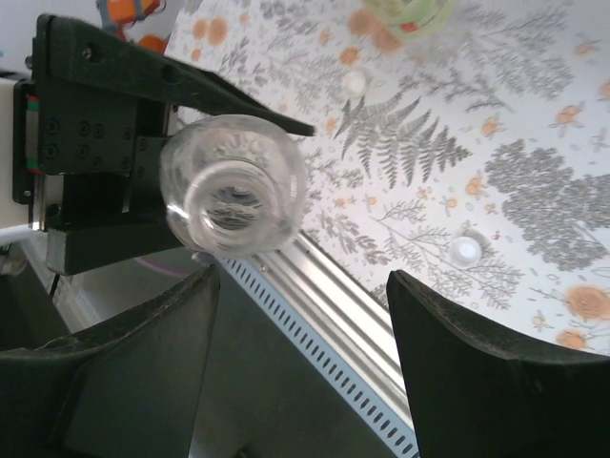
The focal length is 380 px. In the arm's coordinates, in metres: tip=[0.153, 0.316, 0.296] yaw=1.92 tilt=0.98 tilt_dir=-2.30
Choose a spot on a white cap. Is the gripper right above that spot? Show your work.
White cap: pixel (464, 248)
Spot straight below the gripper: (463, 237)
Error right in the picture ≈ 0.001 m
Error up in the picture ≈ -0.012 m
Picture right, in the arm's axes = (cos(yaw), sin(yaw)) = (cos(1.92), sin(1.92)) = (-0.342, 0.940)
Picture up, in the arm's axes = (-sin(yaw), cos(yaw)) = (-0.940, -0.342)
Move = error right · picture right + error up · picture up = 0.001 · (-0.342, 0.940) + (-0.012) · (-0.940, -0.342) = (0.011, 0.005) m
New position = tip + move = (0.153, 0.316) + (0.011, 0.005) = (0.164, 0.321) m
Distance to move = √(0.011² + 0.005²) = 0.012 m
Lined up (within 0.02 m)? 0.012 < 0.02, so yes
